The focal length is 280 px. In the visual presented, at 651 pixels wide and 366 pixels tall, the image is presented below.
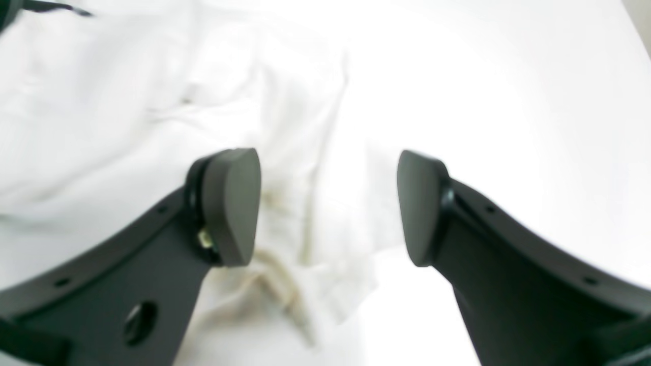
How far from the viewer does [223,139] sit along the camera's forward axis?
0.21 meters

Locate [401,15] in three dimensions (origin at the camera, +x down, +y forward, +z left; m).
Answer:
(-0.174, 0.288, -0.078)

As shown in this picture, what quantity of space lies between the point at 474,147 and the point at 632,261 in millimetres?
183

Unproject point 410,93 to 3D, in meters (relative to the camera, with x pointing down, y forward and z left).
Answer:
(-0.083, 0.258, -0.079)

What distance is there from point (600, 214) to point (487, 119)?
5.50 inches

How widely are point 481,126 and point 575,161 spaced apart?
0.11 meters

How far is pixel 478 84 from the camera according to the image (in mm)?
275

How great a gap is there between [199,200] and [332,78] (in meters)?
0.20

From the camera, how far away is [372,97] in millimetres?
250

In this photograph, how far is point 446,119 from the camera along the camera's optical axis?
10.10 inches

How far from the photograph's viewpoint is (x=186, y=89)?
0.22 metres

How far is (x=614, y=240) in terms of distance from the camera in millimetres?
256

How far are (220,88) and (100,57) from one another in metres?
0.09

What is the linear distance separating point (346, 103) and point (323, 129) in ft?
0.11

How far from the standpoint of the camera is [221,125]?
21.4 centimetres

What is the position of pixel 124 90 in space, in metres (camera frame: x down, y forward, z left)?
(-0.069, 0.205, 0.149)

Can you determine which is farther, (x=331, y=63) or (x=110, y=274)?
(x=331, y=63)

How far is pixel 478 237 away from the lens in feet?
0.22

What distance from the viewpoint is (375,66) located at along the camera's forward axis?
261 mm

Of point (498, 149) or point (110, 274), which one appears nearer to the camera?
point (110, 274)

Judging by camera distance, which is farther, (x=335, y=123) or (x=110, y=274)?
(x=335, y=123)
